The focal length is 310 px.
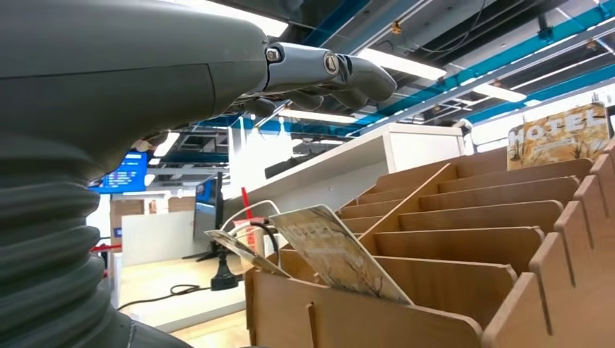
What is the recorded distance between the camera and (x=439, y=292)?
0.134 metres

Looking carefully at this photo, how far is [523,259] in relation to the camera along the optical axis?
131 mm

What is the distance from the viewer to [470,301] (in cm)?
12.3

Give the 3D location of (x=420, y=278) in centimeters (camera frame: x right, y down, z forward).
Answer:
(5.1, 4.6, 14.2)

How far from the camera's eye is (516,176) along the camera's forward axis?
19.2cm

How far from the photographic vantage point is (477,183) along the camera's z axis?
0.214 metres

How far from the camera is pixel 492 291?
4.55 inches

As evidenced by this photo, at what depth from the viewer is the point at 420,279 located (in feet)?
0.466

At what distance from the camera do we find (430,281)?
13.8cm

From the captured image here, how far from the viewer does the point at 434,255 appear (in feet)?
0.544

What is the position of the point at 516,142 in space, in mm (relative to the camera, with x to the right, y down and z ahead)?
(146, -24, 219)

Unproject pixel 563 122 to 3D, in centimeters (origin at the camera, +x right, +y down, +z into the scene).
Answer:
(16.1, -3.4, 19.6)
